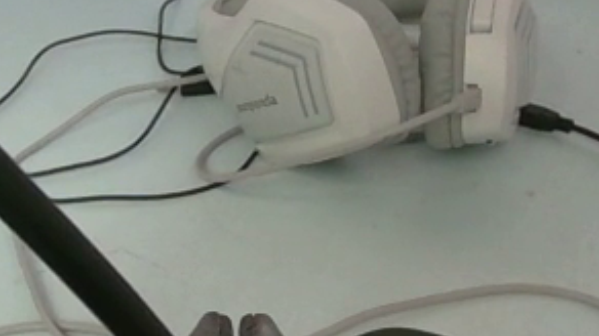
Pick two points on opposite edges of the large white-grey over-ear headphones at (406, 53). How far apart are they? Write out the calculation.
Physical span: about 16.3 cm
Edge pixels: (207, 76), (531, 40)
Apparent span = sqrt((531 - 207)^2 + (76 - 40)^2) = 326 px
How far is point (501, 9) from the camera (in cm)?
41.5
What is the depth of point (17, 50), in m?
0.588
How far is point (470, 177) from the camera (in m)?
0.466
